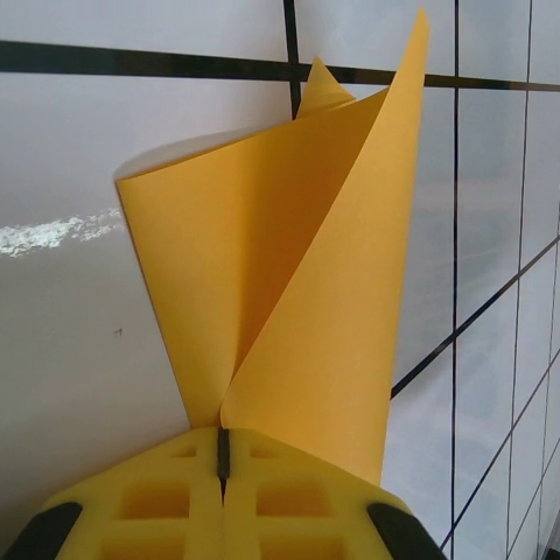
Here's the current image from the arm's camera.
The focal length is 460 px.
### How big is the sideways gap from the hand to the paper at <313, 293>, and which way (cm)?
Right: 2.1 centimeters.

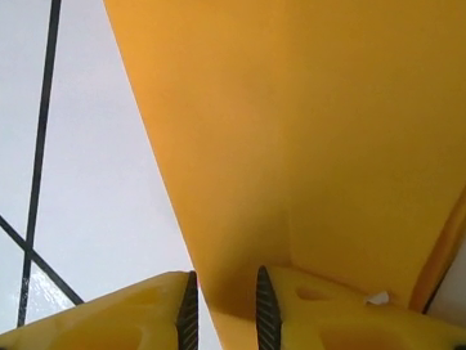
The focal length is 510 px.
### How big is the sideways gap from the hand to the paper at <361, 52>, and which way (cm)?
Right: 1.9 centimeters.

